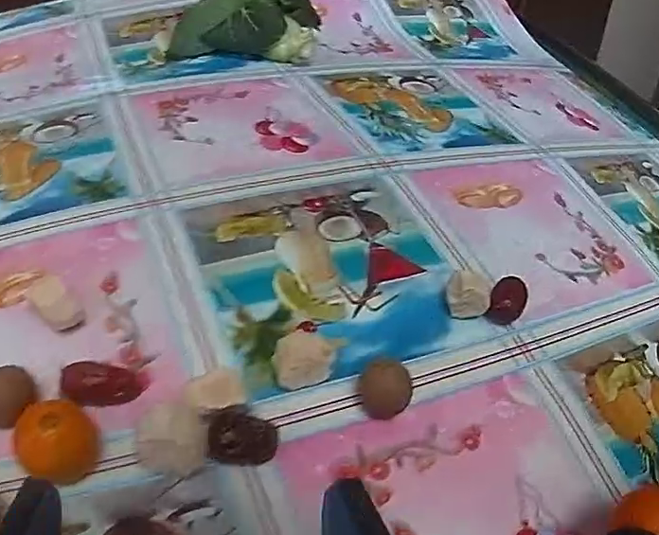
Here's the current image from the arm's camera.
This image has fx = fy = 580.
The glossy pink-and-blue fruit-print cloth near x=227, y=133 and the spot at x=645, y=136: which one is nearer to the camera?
The glossy pink-and-blue fruit-print cloth near x=227, y=133
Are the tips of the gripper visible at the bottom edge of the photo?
Yes, two dark gripper tips show at the bottom edge.
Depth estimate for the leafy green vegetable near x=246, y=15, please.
Approximately 44.8 centimetres
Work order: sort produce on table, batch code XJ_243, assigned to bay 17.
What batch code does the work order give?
XJ_243
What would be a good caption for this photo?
Assorted produce lies scattered across a table with a colourful patterned cover.
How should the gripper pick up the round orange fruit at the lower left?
Close gently around its sides so it is held firmly without being squashed or rolling away.
